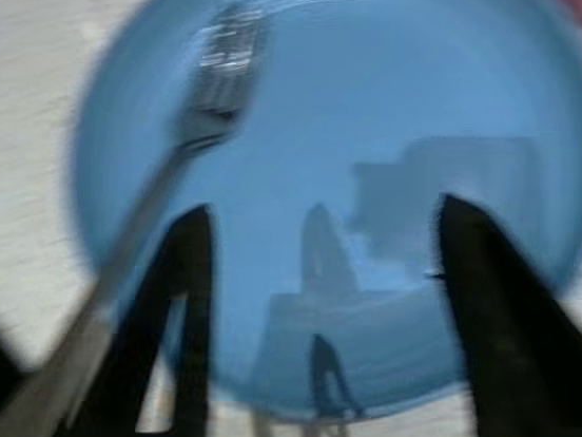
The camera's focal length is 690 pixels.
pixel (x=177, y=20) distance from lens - 285 millimeters.
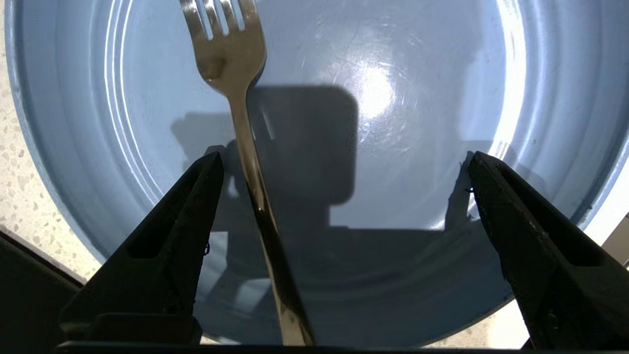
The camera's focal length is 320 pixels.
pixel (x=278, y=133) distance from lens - 103 millimeters.
